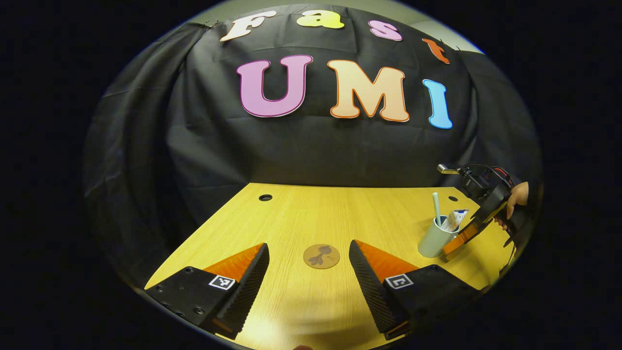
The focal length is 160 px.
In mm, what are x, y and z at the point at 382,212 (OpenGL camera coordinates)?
(251, -147, -492)

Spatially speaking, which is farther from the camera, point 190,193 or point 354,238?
point 190,193

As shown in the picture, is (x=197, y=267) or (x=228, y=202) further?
(x=228, y=202)

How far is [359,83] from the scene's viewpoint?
50.3 cm

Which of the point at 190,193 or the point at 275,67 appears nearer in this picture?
the point at 275,67

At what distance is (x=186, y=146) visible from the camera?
57.1 centimetres

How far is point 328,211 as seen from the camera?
500 mm

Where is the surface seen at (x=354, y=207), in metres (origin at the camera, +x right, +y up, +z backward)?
(0.155, -0.131, -0.529)

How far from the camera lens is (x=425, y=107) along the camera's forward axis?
1.661ft

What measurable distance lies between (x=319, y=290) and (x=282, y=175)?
545 mm

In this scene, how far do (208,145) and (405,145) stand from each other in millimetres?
881

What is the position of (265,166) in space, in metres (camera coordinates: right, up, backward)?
(-0.199, 0.043, -0.661)

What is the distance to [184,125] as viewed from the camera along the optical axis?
0.533m

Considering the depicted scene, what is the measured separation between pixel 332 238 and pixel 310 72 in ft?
2.149

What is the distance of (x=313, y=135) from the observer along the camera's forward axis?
59.6cm

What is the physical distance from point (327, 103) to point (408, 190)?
57.7 centimetres

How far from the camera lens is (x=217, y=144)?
600 mm

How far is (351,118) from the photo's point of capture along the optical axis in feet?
1.836

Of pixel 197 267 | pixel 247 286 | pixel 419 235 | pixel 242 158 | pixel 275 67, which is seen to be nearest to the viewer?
pixel 247 286

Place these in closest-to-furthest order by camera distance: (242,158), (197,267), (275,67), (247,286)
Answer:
(247,286) < (197,267) < (275,67) < (242,158)

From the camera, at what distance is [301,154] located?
63.3 cm

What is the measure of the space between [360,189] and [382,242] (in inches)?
13.81

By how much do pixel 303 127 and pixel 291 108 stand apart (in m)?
0.097
